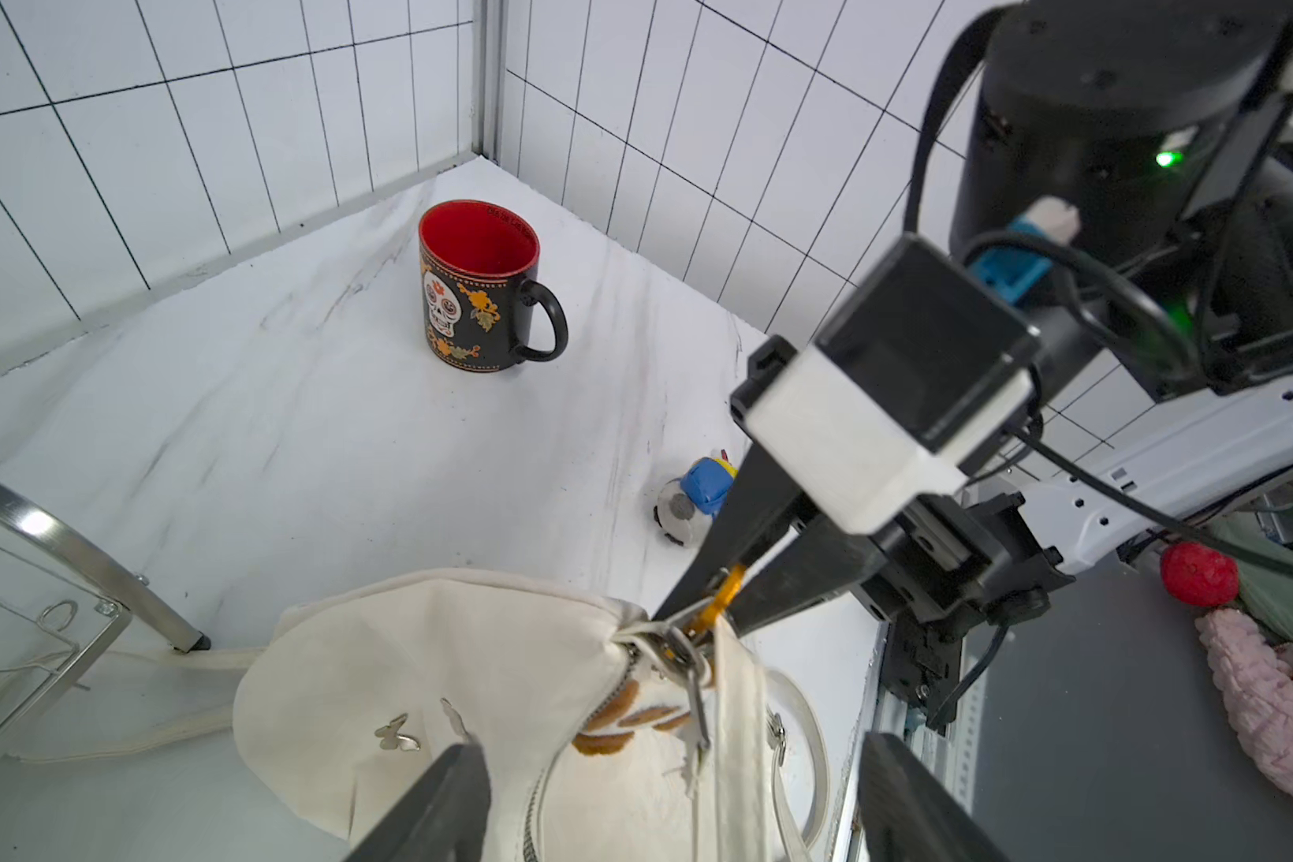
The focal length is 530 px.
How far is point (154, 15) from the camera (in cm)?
39.3
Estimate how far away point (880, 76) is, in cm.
53.4
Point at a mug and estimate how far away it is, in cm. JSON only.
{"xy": [481, 248], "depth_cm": 50.5}
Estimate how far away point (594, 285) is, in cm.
65.3
